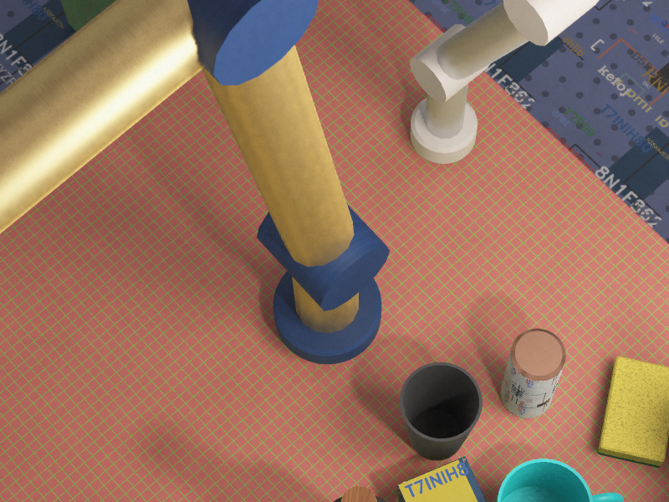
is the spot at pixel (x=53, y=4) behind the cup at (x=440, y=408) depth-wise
Yep
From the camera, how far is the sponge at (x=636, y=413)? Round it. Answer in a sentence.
The sponge at (x=636, y=413) has a depth from the camera of 1.6 metres.
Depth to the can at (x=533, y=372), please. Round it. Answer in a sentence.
The camera is separated from the can at (x=533, y=372) by 1.5 metres.
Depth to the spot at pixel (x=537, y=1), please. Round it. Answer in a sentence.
Seen from the camera, the spot at pixel (x=537, y=1) lies at a depth of 1.3 metres.
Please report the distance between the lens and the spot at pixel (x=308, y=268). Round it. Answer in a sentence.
The depth at the spot at pixel (x=308, y=268) is 1.5 metres.
